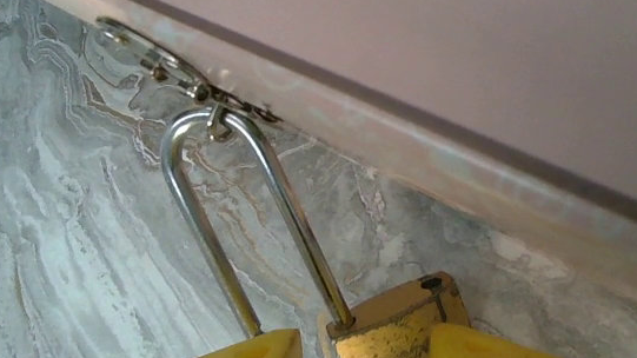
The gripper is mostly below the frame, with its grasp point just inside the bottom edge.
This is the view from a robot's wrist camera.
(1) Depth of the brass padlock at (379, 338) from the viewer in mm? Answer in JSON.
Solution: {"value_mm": 99}
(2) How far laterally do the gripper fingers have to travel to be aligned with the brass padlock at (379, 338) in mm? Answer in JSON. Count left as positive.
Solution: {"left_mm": -3}
